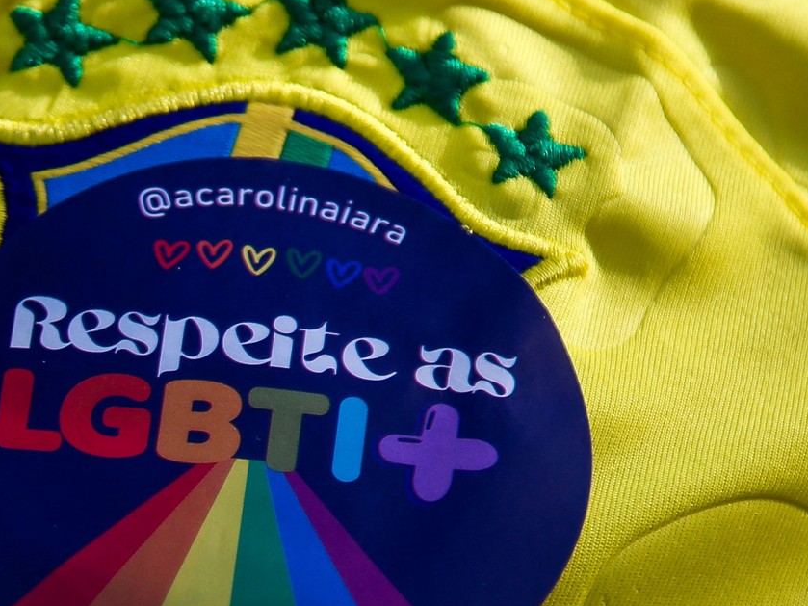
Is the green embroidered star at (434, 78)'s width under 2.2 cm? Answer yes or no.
Yes.
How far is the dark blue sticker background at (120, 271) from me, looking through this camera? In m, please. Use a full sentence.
The range from the camera to the dark blue sticker background at (120, 271) is 0.178 m.
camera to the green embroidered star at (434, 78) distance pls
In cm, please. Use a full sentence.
The green embroidered star at (434, 78) appears at a camera distance of 18.7 cm.
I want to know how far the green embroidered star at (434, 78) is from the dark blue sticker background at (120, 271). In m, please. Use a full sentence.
distance from the green embroidered star at (434, 78) to the dark blue sticker background at (120, 271) is roughly 0.040 m
